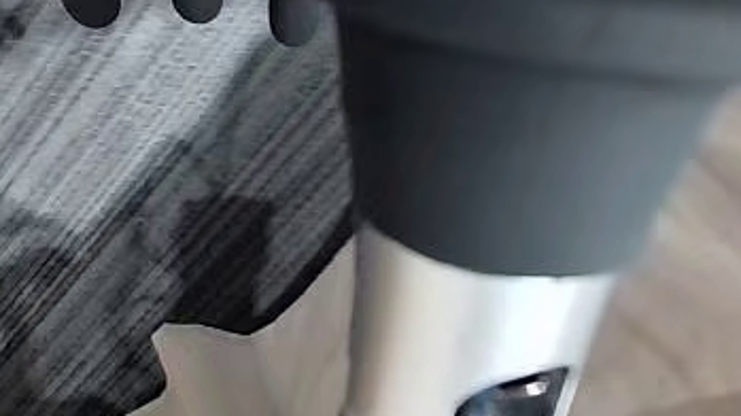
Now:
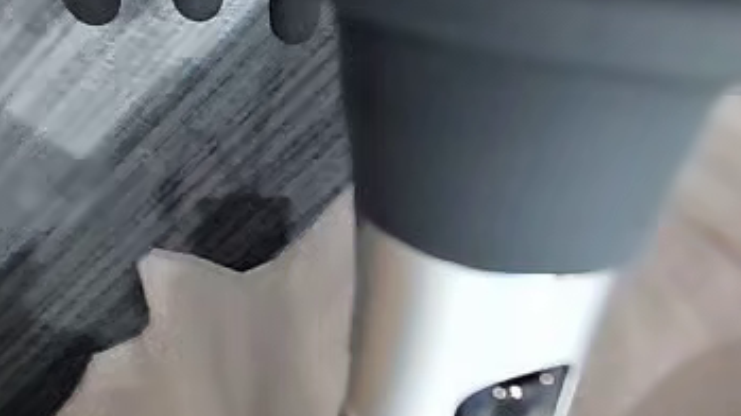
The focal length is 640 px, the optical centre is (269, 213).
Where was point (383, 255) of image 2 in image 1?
on the gripper
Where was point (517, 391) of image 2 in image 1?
on the gripper
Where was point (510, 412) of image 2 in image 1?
on the gripper
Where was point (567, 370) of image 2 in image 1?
on the gripper
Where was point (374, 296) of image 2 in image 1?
on the gripper
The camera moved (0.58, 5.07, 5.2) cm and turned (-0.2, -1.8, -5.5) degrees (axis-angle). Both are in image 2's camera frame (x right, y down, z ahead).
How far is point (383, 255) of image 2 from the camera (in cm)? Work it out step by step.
In image 1: it moves with the camera, so can't triangulate
Depth ~ 6.7 cm
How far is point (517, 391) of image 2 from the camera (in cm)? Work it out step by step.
In image 1: it moves with the camera, so can't triangulate
Depth ~ 6.7 cm
